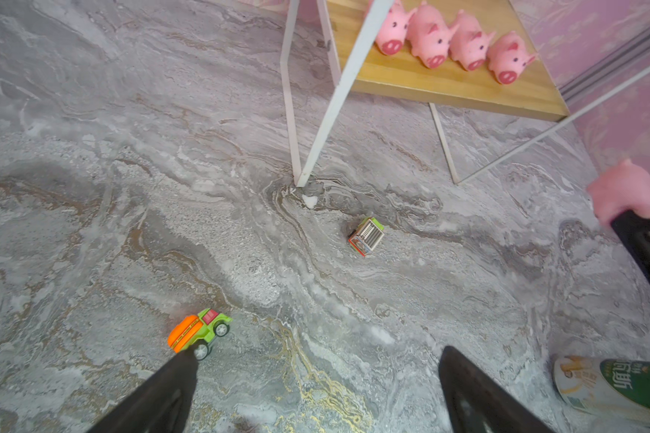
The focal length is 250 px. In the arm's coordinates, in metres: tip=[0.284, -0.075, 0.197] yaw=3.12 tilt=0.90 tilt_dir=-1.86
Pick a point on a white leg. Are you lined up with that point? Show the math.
White leg: at (376, 16)
Spot straight below the gripper: (260, 340)
Gap right in the image ≈ 0.028 m
Gap up in the image ≈ 0.171 m
Image right, in the arm's axes = (cos(yaw), sin(yaw)) = (cos(3.12), sin(3.12)) = (-1.000, 0.022)
Image up, in the arm's axes = (-sin(yaw), cos(yaw)) = (-0.022, -1.000)
Move = gap right · image right + gap up · image up = 0.028 · (-1.000, 0.022) + 0.171 · (-0.022, -1.000) = (-0.032, -0.170) m
Target = tip + move = (0.284, -0.075) + (-0.032, -0.170) = (0.252, -0.245) m
Distance to move = √((-0.032)² + (-0.170)²) = 0.173 m
Lined up (within 0.02 m)? 0.173 ≥ 0.02, so no
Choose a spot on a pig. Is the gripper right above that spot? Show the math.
Pig: at (507, 54)
Spot straight below the gripper: (260, 340)
Gap right in the image ≈ 0.194 m
Gap up in the image ≈ 0.241 m
Image right, in the arm's axes = (cos(yaw), sin(yaw)) = (cos(3.12), sin(3.12)) = (-1.000, 0.022)
Image up, in the arm's axes = (-sin(yaw), cos(yaw)) = (-0.022, -1.000)
Move = gap right · image right + gap up · image up = 0.194 · (-1.000, 0.022) + 0.241 · (-0.022, -1.000) = (-0.199, -0.237) m
Target = tip + move = (0.284, -0.075) + (-0.199, -0.237) = (0.085, -0.312) m
Distance to move = √((-0.199)² + (-0.237)²) = 0.309 m
Lined up (within 0.02 m)? 0.309 ≥ 0.02, so no
